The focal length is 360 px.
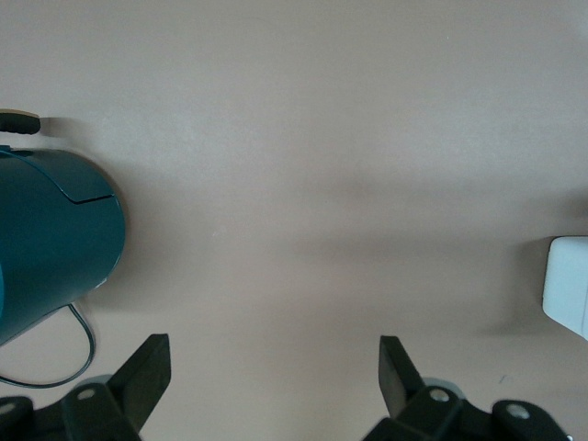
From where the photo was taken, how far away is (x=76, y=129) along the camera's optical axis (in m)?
0.536

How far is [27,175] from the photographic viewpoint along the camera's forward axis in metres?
0.385

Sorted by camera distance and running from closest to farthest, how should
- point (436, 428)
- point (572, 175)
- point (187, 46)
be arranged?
1. point (436, 428)
2. point (187, 46)
3. point (572, 175)

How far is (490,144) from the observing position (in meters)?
0.565

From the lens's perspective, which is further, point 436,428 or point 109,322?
point 109,322

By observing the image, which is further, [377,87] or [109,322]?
[109,322]

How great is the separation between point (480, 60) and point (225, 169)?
42.7 cm

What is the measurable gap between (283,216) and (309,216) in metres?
0.041

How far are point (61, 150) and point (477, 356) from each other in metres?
0.770

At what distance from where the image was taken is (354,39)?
53.1 centimetres

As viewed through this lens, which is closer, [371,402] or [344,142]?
[344,142]

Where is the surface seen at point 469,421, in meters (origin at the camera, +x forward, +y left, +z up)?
(0.100, -0.049, -0.056)

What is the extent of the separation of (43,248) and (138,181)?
0.693 ft

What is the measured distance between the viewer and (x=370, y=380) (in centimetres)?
62.6

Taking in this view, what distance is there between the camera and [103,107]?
532mm

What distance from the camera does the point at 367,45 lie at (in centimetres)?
53.3

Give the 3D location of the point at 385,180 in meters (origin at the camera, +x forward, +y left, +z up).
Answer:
(0.569, -0.141, 0.070)

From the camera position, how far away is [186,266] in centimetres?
57.9

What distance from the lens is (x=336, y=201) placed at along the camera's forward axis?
571mm

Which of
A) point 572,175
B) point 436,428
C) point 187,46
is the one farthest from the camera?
point 572,175

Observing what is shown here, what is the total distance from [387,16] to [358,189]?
10.29 inches

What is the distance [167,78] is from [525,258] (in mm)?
647

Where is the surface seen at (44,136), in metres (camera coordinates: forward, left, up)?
(0.535, 0.383, 0.134)
